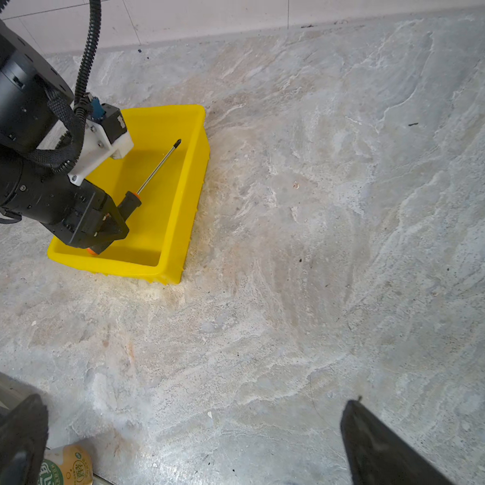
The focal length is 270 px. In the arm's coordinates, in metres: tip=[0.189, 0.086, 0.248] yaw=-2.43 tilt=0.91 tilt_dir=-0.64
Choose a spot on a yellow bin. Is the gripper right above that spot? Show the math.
Yellow bin: at (147, 256)
Going straight down, the gripper lands at: (259, 388)
Offset right in the image ≈ -0.150 m
Offset up in the image ≈ 0.168 m
Image right, in the arm's axes = (cos(yaw), sin(yaw)) = (cos(-2.43), sin(-2.43)) = (-0.757, -0.653)
Image up, in the arm's axes = (-sin(yaw), cos(yaw)) = (0.653, -0.757)
Move = offset right × image right + offset up × image up = -0.150 × (-0.757, -0.653) + 0.168 × (0.653, -0.757) = (0.223, -0.029) m
New position = tip + move = (0.189, 0.086) + (0.223, -0.029) = (0.412, 0.057) m
Distance to move = √(0.223² + (-0.029)²) = 0.225 m
Lined up (within 0.02 m)? 0.225 ≥ 0.02, so no
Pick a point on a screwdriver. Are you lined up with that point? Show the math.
Screwdriver: at (131, 203)
Going straight down, the gripper lands at: (259, 388)
Offset right in the image ≈ -0.143 m
Offset up in the image ≈ 0.211 m
Image right, in the arm's axes = (cos(yaw), sin(yaw)) = (cos(-2.43), sin(-2.43)) = (-0.757, -0.653)
Image up, in the arm's axes = (-sin(yaw), cos(yaw)) = (0.653, -0.757)
Move = offset right × image right + offset up × image up = -0.143 × (-0.757, -0.653) + 0.211 × (0.653, -0.757) = (0.246, -0.066) m
New position = tip + move = (0.189, 0.086) + (0.246, -0.066) = (0.435, 0.020) m
Distance to move = √(0.246² + (-0.066)²) = 0.255 m
Lined up (within 0.02 m)? 0.255 ≥ 0.02, so no
